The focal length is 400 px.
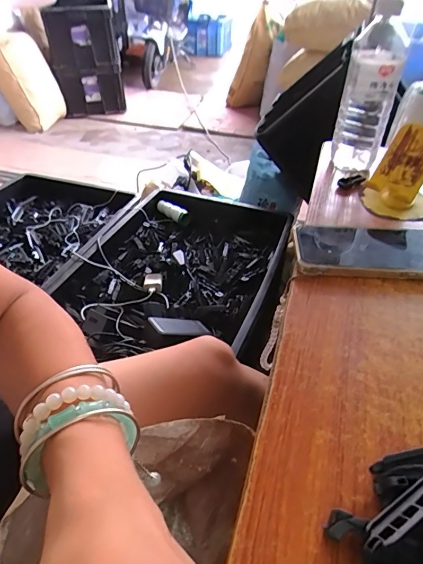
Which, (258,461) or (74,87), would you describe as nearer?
(258,461)

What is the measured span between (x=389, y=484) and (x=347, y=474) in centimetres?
2.9

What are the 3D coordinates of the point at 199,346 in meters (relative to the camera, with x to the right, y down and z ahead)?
(-0.014, 0.075, 0.461)

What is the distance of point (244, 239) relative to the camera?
3.443ft

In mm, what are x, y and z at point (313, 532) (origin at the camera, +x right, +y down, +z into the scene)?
(57, 141, 224)

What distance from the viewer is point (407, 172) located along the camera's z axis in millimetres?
478

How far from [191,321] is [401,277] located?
43.7cm

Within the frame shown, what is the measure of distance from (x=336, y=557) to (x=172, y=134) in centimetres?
241.8

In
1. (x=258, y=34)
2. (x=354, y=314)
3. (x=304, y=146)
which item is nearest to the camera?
(x=354, y=314)

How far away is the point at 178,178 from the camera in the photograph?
4.332ft

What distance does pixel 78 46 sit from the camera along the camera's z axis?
240.4 centimetres

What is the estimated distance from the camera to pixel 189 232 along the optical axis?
1082 millimetres

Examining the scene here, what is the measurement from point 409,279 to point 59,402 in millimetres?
349

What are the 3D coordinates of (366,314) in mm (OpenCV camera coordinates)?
(143, 30, 366)

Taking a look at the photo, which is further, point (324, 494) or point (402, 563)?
point (324, 494)

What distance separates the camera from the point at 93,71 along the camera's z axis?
8.290ft

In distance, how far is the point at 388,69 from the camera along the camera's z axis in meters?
0.525

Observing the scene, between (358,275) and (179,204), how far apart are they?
80.4 centimetres

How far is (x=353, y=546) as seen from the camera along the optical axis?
21.9 cm

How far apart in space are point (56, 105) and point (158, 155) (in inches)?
33.75

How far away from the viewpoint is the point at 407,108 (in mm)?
570

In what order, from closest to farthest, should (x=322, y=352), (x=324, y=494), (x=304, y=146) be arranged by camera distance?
(x=324, y=494) < (x=322, y=352) < (x=304, y=146)
